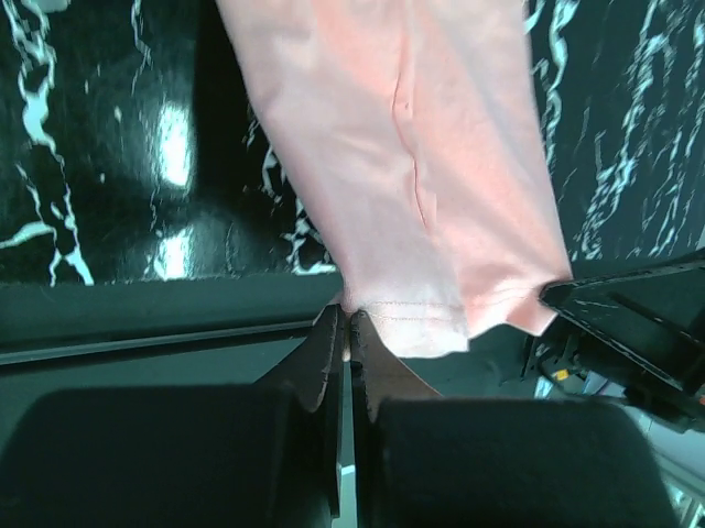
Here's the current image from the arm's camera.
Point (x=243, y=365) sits 26.4 cm from the camera.
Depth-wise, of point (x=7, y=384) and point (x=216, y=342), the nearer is point (x=7, y=384).
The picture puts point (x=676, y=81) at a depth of 43.2 cm.
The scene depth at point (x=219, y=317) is 24.8 cm.
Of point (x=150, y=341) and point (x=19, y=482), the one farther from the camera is point (x=150, y=341).
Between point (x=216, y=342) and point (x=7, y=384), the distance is 9.8 cm.
